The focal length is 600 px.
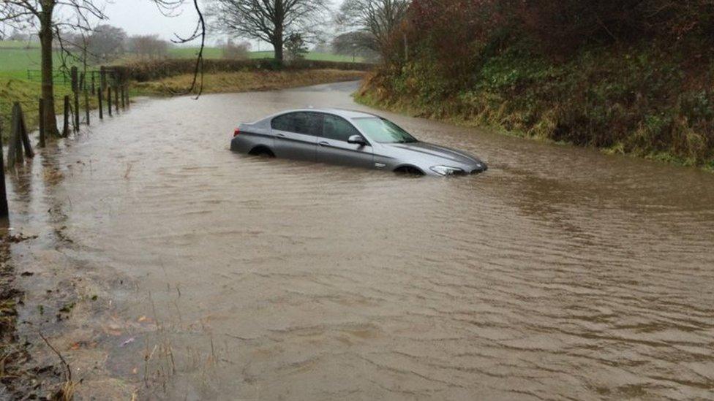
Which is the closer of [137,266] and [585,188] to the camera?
[137,266]

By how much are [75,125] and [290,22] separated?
1844 inches

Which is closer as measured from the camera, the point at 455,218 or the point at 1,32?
the point at 455,218

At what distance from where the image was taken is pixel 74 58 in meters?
10.2

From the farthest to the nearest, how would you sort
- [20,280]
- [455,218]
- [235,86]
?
[235,86], [455,218], [20,280]

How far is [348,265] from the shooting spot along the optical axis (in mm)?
5598

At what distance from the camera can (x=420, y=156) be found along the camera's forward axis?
973 centimetres

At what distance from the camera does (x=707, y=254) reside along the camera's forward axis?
6.08 meters

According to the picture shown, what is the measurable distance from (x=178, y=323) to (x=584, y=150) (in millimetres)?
12517

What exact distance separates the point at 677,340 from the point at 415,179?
18.2 feet

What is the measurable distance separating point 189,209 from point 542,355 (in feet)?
17.2

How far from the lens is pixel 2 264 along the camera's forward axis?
216 inches

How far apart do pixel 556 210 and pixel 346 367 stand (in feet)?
16.7

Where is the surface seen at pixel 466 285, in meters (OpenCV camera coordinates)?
(0.92, 0.72, 5.10)

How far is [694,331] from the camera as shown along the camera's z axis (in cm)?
426

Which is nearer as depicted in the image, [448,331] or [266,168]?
[448,331]

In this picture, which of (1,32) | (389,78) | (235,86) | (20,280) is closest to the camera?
(20,280)

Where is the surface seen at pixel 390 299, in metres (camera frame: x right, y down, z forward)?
(0.26, 0.78, 4.77)

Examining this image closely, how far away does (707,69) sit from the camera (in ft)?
46.9

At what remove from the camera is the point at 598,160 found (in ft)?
43.0

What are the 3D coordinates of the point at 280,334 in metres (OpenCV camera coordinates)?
(-0.53, 0.93, 4.16)

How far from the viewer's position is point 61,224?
23.1ft

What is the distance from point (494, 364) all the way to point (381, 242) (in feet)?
8.88
